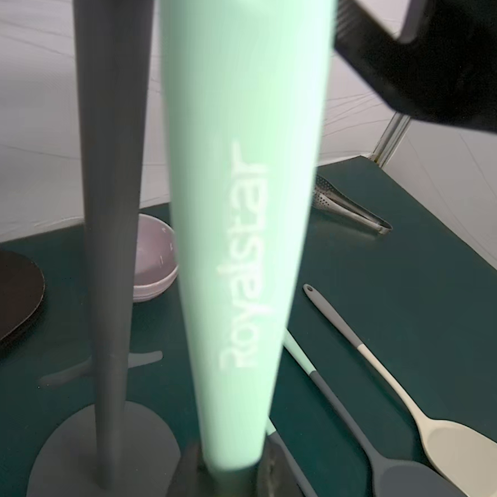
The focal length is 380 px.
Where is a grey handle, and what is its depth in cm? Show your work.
Pixel: (316, 298)
Edge pixels: (303, 285), (360, 344)
Span in the image = √((360 − 303)² + (344 − 285)²) = 82 px
Real span ≈ 11.2 cm
Distance from the camera = focal length × real span ÷ span in the image = 380 × 11.2 ÷ 82 = 51.9 cm
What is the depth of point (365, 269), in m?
0.632
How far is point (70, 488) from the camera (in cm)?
34.3
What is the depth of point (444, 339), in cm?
57.4
